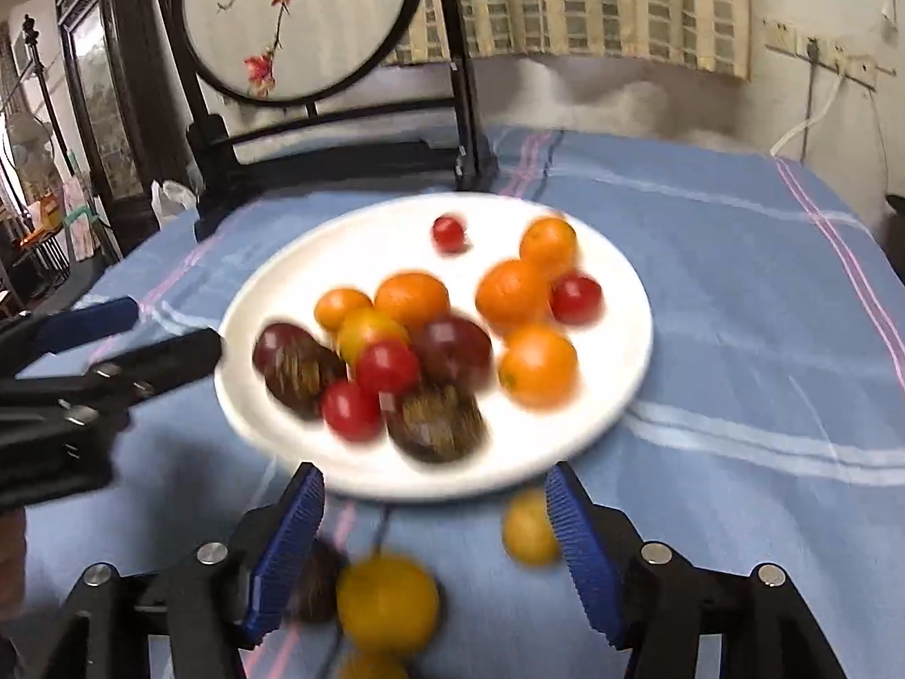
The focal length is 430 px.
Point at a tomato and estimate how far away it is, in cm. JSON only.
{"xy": [577, 294], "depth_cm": 22.9}
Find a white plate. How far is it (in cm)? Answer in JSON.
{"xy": [359, 247], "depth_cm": 32.1}
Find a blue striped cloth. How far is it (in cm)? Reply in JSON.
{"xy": [796, 422], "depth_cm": 16.9}
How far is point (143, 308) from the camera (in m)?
0.358
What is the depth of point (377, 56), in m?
0.329
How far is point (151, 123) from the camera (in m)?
1.093
